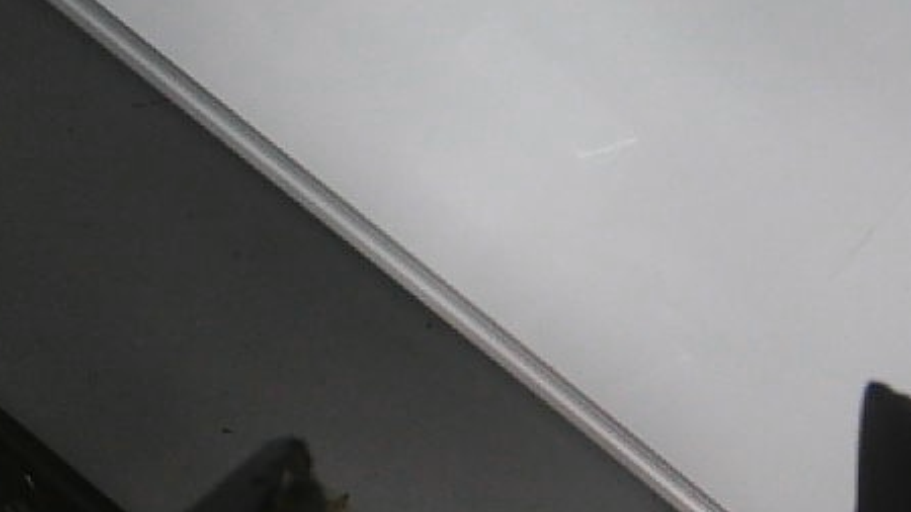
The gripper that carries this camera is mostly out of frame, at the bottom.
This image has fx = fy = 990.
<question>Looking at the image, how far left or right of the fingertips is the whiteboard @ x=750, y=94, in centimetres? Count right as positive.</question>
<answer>+5.6</answer>
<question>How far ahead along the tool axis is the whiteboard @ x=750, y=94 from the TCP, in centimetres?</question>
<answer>25.4</answer>
